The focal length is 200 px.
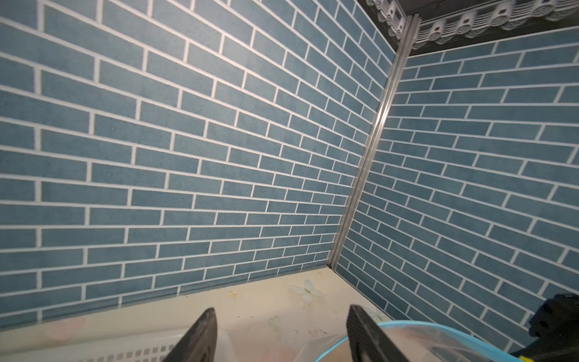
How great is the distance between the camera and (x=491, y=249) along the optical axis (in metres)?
0.556

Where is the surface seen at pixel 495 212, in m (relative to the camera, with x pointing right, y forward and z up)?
(0.587, 0.555, -0.038)

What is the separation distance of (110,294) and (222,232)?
0.265 m

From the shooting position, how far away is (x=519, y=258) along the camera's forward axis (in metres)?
0.516

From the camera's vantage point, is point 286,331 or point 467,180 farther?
point 467,180

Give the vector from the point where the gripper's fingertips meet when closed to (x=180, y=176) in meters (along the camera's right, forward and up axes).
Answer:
(-0.225, 0.357, 0.096)

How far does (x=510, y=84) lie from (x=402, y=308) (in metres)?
0.702

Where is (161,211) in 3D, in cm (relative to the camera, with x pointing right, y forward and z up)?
(-26.8, 45.1, -2.9)

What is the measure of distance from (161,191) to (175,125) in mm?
134

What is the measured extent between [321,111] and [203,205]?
0.443 meters

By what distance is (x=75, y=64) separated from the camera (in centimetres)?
31.6

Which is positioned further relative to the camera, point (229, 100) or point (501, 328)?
point (501, 328)

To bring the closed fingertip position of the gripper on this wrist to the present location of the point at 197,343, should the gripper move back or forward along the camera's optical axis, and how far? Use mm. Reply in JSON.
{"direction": "back", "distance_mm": 23}

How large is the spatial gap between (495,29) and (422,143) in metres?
0.320

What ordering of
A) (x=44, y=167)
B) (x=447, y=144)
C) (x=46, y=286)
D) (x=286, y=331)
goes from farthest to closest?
(x=447, y=144) → (x=286, y=331) → (x=46, y=286) → (x=44, y=167)

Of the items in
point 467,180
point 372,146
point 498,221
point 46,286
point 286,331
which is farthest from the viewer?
point 372,146

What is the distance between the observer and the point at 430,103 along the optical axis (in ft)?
2.259

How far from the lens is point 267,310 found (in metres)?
0.557

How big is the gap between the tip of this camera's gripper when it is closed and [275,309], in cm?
53.6

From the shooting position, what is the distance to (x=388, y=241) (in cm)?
77.2

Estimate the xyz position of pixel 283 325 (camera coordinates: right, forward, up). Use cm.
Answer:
(0.6, 52.5, -31.0)

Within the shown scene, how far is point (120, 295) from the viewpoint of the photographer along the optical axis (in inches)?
17.97

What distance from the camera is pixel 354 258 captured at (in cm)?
87.6

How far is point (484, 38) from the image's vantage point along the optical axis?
0.592m

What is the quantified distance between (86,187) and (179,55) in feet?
0.931

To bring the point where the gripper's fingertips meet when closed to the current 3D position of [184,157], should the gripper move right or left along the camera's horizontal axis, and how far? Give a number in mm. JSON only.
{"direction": "left", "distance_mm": 213}

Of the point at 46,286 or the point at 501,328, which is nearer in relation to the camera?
the point at 46,286
